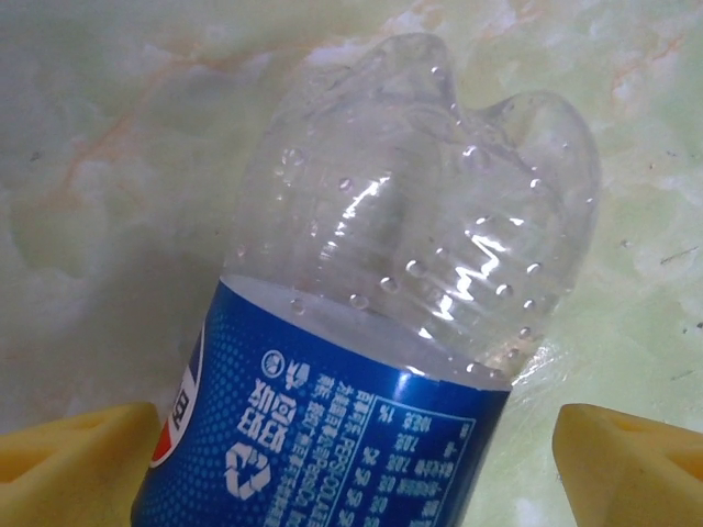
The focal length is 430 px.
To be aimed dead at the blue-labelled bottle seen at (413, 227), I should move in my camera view up.
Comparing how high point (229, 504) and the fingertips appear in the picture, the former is lower.
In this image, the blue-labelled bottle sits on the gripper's right.
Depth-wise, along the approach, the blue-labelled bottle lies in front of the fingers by 4 cm.
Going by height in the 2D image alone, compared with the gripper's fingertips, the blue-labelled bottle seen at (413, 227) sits higher.
